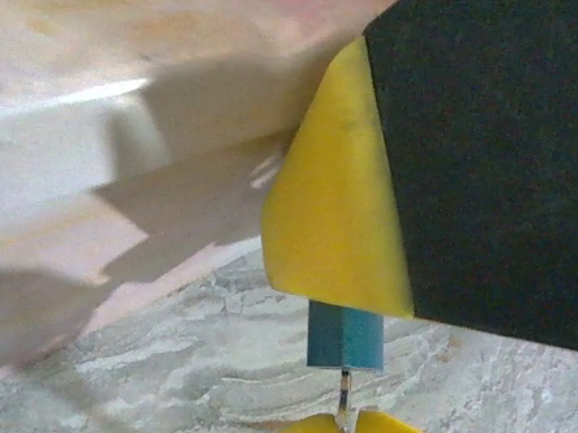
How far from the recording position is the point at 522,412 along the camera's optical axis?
0.495 feet

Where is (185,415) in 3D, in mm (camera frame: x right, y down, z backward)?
(-24, 47, -120)

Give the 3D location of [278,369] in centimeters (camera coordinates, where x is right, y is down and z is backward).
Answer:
(-0.3, 4.0, -13.3)

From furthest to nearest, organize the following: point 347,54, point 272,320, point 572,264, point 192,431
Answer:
point 272,320 → point 192,431 → point 347,54 → point 572,264

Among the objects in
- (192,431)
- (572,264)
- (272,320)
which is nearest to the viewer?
(572,264)

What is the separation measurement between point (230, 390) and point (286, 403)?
0.59 inches

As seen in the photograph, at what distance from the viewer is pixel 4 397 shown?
111mm

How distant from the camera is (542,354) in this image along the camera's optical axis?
0.165 metres

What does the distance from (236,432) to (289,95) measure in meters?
0.086

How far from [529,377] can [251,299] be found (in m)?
0.096

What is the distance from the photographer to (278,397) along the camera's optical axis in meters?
0.129

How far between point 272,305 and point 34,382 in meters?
0.059

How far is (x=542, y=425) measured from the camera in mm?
151

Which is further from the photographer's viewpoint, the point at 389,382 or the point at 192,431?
the point at 389,382

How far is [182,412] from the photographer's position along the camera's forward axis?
12.0 centimetres

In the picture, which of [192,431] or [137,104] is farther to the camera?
[192,431]

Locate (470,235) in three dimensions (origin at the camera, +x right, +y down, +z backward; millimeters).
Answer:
(19, 2, -52)

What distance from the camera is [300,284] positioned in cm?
7.4

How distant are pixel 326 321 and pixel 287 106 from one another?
0.036 metres

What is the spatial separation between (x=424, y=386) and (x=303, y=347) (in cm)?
3.9

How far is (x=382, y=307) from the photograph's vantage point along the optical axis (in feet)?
0.196

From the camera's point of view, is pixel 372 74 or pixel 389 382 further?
pixel 389 382

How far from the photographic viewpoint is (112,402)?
4.59 inches
